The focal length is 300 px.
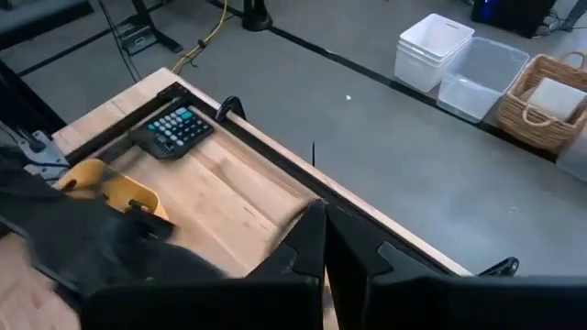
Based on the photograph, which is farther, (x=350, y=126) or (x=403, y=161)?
(x=350, y=126)

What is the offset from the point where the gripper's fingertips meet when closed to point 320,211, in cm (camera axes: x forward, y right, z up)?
(-1.2, -0.4, 0.4)

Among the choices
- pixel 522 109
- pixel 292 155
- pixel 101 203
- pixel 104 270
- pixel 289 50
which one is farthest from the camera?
pixel 289 50

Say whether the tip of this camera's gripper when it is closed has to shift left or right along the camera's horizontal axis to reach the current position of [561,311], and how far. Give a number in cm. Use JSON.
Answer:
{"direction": "right", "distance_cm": 2.1}

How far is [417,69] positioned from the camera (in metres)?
1.828

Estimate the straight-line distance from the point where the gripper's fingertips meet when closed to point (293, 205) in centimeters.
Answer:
45.1

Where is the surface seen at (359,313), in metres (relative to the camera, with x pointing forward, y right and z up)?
(0.066, 0.013, -0.033)

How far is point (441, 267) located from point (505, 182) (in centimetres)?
133.0

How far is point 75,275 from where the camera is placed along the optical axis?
21.9cm

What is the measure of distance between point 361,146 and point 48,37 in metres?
2.759

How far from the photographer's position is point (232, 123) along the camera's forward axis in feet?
2.203

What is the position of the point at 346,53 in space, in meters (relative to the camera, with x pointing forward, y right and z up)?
(2.181, 0.341, 0.818)

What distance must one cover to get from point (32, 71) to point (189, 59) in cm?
118.9

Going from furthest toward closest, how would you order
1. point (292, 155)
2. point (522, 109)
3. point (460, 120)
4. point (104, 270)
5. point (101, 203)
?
point (460, 120) > point (522, 109) > point (292, 155) > point (101, 203) > point (104, 270)

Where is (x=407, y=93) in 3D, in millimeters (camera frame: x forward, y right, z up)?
(1912, 693, 458)

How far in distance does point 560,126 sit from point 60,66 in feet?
10.624

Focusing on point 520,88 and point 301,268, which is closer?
point 301,268

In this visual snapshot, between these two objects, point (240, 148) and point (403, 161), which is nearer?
point (240, 148)

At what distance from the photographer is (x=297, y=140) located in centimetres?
173.4

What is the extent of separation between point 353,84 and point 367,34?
1.968ft

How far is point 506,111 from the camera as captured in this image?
1.578 metres

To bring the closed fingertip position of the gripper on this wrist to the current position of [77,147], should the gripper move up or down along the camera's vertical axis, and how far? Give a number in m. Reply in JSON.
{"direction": "up", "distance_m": 0.059}

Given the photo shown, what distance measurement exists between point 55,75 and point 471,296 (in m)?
2.893

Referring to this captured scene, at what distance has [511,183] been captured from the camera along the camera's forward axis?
4.937 feet

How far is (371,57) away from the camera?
2.145 metres

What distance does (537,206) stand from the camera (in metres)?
1.427

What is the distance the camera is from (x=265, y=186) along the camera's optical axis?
0.585 meters
